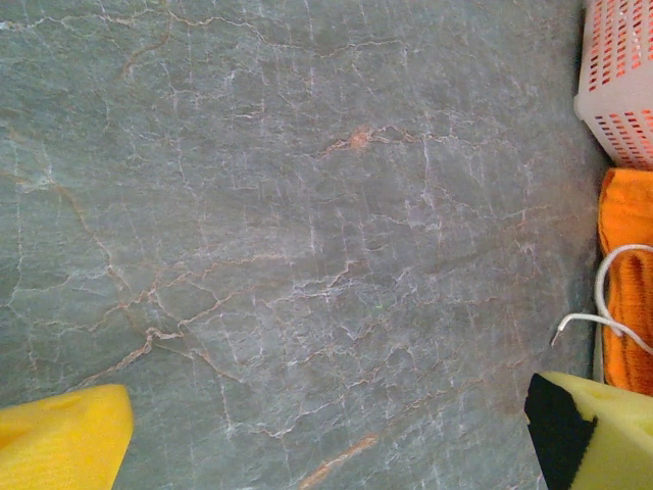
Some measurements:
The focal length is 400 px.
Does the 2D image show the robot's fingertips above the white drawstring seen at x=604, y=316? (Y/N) N.
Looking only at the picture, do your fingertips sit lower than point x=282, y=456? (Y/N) N.
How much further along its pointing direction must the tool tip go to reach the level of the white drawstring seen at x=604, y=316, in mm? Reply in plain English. For the fingertips to be even with the white drawstring seen at x=604, y=316, the arm must advance 271 mm.
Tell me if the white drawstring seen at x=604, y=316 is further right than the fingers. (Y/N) Y
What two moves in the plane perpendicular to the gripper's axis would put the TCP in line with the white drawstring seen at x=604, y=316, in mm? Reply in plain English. Aligning the claw with the white drawstring seen at x=604, y=316 in the end effector's frame takes 285 mm to the right and 171 mm down.
